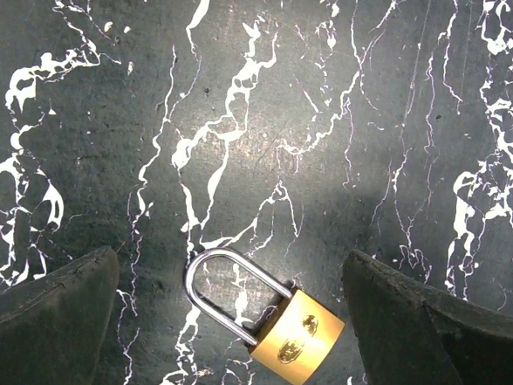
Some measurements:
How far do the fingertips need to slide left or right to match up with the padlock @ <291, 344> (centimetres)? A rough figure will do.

4 centimetres to the right

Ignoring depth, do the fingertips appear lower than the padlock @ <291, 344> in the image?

no

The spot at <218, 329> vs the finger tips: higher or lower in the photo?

lower

